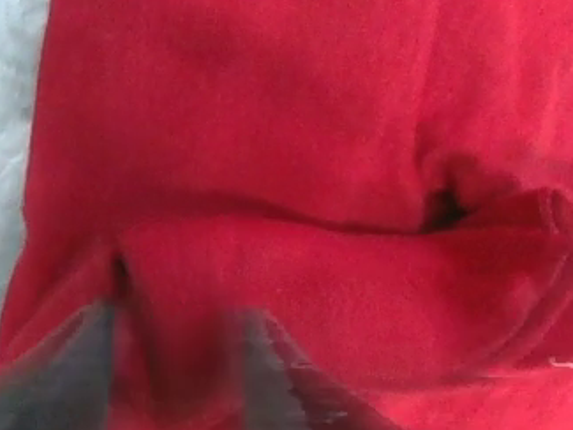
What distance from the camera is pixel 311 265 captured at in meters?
0.187

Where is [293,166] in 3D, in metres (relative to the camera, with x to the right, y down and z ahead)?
(0.002, -0.014, 0.207)

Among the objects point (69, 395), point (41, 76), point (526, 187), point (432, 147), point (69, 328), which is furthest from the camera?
point (526, 187)

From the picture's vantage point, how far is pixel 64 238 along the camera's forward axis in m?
0.179

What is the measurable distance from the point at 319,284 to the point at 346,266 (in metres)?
0.013

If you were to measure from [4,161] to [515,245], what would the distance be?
5.83 inches

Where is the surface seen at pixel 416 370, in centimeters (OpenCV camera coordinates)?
(3.6, 4.4, 19.7)

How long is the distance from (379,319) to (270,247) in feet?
0.119

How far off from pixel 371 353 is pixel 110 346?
7.7cm

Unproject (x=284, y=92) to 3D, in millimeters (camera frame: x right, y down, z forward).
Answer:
(-1, -34, 198)

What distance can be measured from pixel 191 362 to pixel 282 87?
81mm

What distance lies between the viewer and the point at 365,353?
0.616 ft

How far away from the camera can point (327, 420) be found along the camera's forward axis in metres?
0.086

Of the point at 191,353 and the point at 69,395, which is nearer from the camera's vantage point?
the point at 69,395

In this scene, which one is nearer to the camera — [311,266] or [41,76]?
[41,76]

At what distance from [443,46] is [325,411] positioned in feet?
0.507

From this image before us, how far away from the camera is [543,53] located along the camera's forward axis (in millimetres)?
240

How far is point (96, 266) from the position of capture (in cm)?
17.7

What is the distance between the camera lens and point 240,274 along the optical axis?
17.3 cm

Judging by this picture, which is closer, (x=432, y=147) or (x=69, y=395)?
(x=69, y=395)

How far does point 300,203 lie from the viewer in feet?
0.693

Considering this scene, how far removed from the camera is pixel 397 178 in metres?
0.226

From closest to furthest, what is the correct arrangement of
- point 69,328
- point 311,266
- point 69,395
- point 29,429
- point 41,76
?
point 29,429, point 69,395, point 69,328, point 41,76, point 311,266
